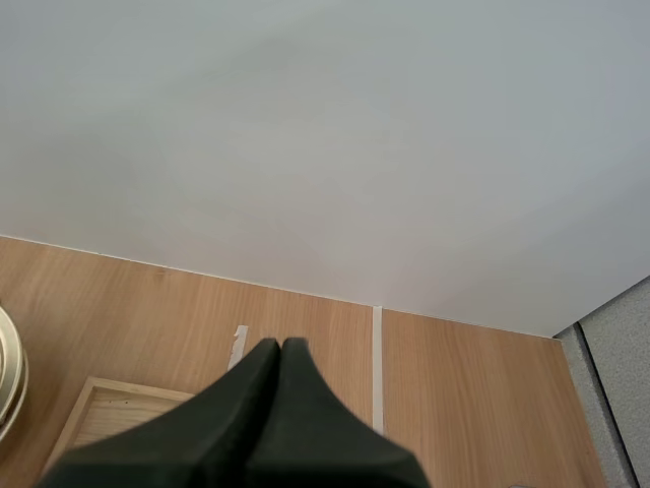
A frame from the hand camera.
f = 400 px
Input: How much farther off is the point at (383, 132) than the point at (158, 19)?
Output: Approx. 2.2in.
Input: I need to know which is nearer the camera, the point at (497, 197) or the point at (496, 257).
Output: The point at (497, 197).
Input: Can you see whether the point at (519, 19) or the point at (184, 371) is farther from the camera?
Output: The point at (184, 371).
